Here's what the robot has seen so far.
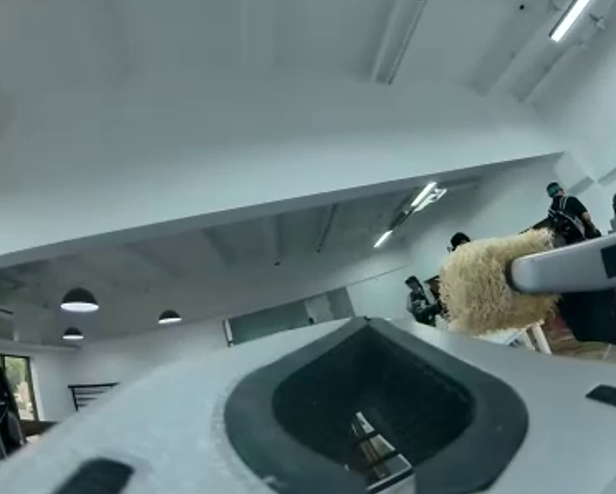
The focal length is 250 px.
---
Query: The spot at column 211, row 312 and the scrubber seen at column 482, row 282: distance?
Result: about 7.10 metres
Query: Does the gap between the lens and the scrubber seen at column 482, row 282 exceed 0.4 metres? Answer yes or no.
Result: no
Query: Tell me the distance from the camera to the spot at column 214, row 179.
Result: about 1.73 metres
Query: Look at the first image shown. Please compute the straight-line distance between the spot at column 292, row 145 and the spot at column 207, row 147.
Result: about 0.65 metres
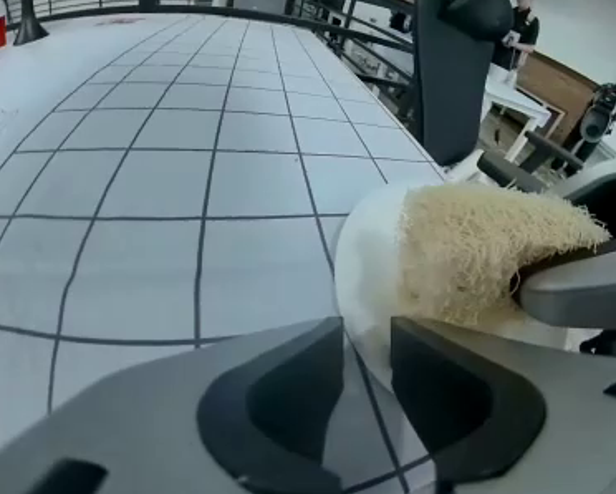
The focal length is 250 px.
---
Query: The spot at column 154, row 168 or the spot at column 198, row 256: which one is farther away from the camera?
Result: the spot at column 154, row 168
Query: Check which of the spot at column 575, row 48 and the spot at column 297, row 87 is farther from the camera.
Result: the spot at column 575, row 48
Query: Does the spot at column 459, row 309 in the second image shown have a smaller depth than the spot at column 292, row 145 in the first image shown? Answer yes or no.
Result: yes
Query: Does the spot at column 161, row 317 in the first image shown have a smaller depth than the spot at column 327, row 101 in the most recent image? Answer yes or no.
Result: no
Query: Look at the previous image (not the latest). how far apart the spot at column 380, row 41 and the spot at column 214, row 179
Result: about 2.15 metres
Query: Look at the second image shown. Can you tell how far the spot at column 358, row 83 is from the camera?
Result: about 0.35 metres
